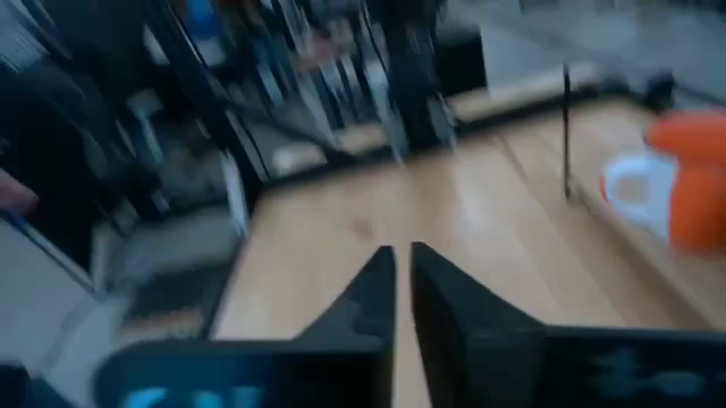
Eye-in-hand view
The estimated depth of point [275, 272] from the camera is 0.56 meters.
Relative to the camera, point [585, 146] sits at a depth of 0.59 meters.
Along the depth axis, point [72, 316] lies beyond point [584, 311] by 1.85 meters.
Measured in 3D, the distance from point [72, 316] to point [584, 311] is 2.78 meters.
